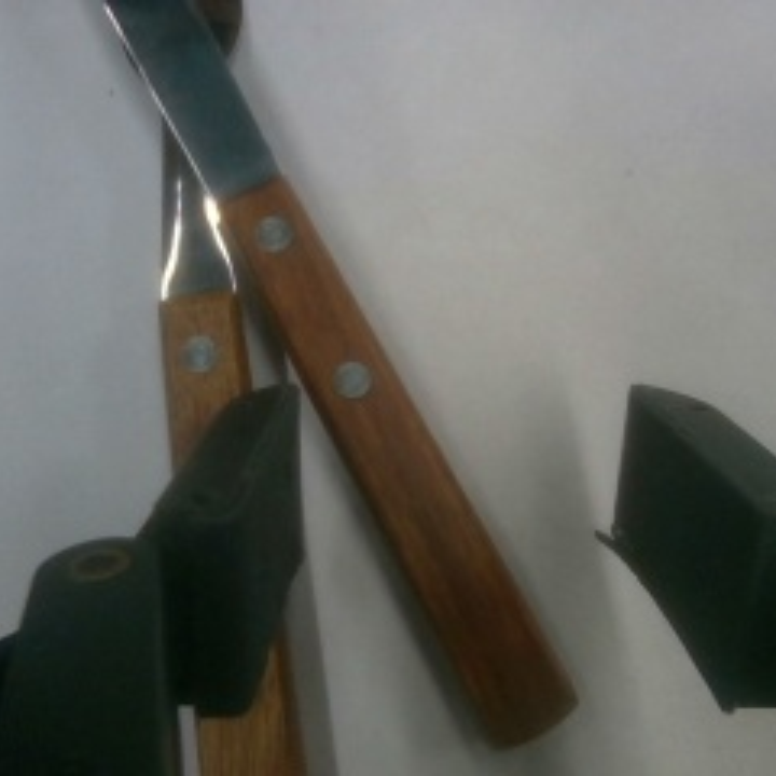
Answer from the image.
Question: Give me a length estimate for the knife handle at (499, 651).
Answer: about 9 cm

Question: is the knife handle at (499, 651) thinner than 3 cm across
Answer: yes

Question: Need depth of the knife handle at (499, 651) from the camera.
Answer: about 11 cm

